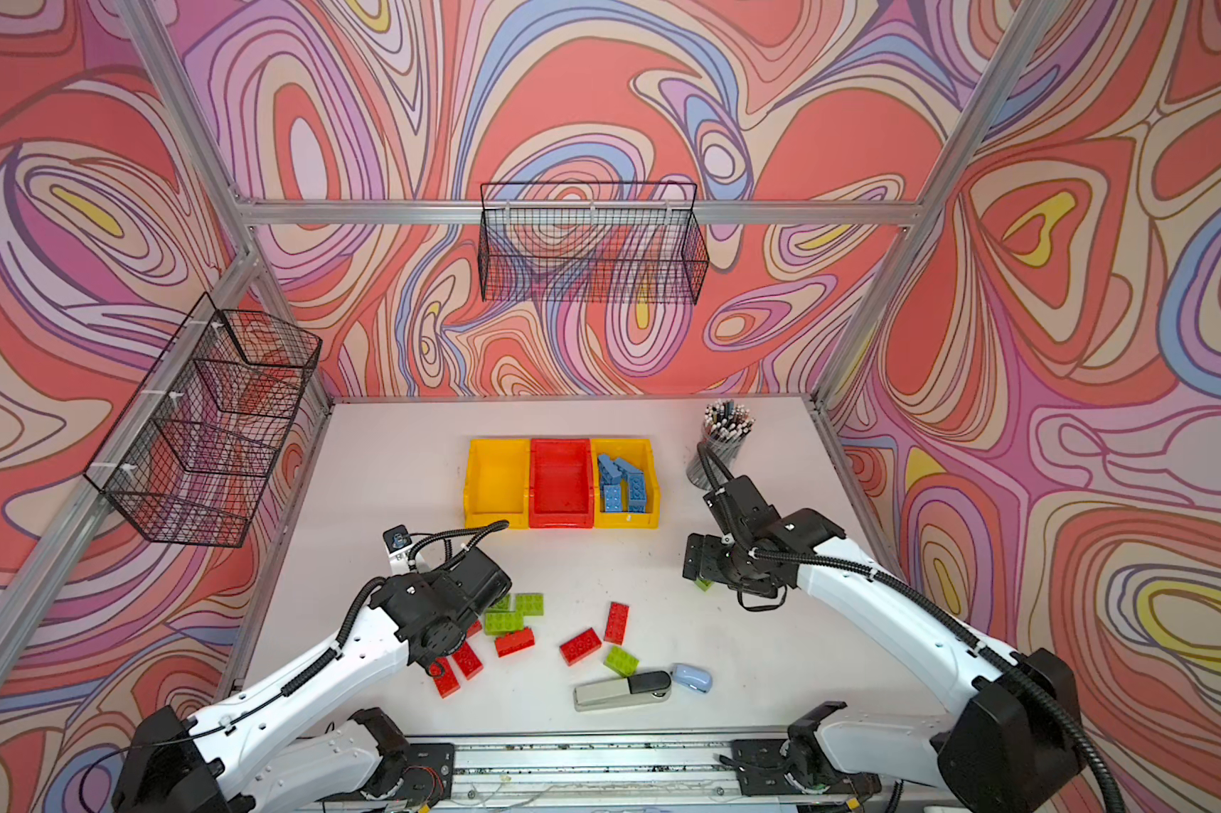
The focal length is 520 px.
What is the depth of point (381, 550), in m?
0.688
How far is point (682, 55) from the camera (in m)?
0.792
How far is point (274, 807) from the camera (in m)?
0.507
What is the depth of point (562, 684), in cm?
82.2
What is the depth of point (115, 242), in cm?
68.0
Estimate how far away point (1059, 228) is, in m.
0.697
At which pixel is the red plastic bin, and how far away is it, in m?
(562, 470), 1.121 m
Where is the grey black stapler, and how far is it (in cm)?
(643, 686), 77.7 cm
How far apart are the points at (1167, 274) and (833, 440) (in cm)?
69.0
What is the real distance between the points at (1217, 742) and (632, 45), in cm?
108.8
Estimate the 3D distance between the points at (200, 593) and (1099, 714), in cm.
125.6
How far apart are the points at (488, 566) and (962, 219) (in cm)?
95.1
